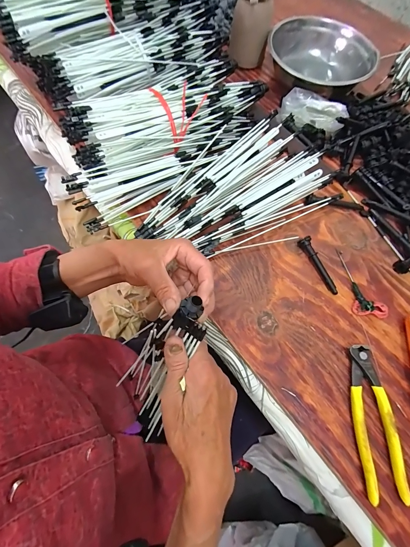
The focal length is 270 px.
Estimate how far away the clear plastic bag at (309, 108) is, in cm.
49.1
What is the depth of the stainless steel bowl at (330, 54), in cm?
55.8
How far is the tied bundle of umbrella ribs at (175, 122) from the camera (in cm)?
43.1
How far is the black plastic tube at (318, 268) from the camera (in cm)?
39.3
